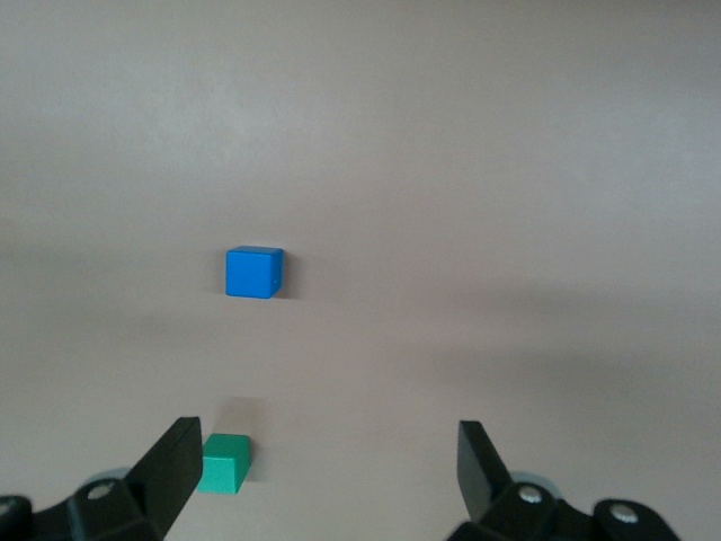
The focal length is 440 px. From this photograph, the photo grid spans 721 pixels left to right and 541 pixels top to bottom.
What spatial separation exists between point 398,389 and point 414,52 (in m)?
0.380

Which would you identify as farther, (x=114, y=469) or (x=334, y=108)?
(x=114, y=469)

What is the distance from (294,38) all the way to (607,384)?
20.80 inches

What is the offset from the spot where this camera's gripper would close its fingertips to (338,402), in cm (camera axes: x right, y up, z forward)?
(-2.0, -10.1, 37.3)

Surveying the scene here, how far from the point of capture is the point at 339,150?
1.568ft

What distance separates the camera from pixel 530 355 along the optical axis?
0.511 m

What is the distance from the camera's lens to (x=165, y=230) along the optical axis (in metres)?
0.507

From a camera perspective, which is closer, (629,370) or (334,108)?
(334,108)

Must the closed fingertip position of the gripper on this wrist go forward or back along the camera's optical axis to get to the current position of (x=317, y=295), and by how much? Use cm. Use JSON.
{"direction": "forward", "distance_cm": 34.8}

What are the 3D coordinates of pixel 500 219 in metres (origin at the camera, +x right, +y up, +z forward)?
(0.152, 0.059, 0.483)

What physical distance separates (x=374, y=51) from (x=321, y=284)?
260 mm

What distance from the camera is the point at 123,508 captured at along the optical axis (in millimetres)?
97

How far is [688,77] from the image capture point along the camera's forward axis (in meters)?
0.444

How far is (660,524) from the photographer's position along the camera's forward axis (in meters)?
0.093

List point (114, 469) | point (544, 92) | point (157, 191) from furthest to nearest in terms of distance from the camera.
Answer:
point (114, 469), point (157, 191), point (544, 92)

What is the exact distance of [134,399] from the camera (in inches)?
21.76

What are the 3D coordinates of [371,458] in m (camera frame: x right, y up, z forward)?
(0.010, -0.235, 0.549)

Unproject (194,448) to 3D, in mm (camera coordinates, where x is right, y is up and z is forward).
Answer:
(-56, -58, 143)

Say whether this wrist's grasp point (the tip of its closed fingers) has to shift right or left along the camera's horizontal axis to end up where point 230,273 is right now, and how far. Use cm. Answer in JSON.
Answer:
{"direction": "left", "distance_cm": 13.0}

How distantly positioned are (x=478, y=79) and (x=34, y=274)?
56.6cm

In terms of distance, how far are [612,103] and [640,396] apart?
337mm

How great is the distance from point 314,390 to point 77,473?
350 mm

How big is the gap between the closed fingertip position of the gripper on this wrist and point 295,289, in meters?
0.357

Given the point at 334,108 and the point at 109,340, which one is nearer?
the point at 334,108

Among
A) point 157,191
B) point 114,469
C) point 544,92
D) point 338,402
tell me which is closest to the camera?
point 544,92

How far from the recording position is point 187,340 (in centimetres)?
53.3

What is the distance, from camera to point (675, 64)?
442 millimetres
